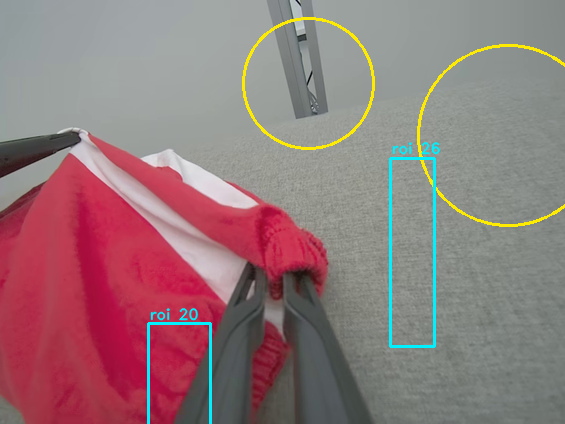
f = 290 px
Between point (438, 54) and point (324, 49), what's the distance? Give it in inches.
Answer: About 7.8 in
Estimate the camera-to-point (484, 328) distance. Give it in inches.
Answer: About 4.0 in
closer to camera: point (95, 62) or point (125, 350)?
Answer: Point (125, 350)
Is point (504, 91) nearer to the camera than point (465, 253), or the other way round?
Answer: Point (465, 253)
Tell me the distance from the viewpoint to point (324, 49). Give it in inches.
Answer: About 21.5 in
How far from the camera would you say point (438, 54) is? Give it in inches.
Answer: About 20.7 in
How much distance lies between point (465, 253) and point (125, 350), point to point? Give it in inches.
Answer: About 5.9 in
